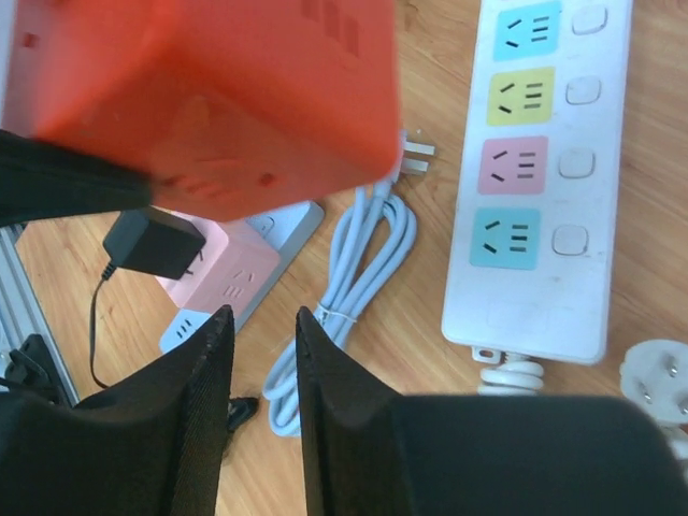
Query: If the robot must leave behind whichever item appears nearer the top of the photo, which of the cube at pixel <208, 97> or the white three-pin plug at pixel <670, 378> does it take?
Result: the white three-pin plug
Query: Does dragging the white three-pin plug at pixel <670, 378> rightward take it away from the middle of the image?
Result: yes
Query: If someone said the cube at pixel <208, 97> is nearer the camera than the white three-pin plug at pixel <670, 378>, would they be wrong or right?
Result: right
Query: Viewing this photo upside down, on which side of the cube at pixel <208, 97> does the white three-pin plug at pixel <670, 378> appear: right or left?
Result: left
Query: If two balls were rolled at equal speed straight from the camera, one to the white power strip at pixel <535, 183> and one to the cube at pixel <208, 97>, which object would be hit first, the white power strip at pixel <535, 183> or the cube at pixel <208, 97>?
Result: the cube
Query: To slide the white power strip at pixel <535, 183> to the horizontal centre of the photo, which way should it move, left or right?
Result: left
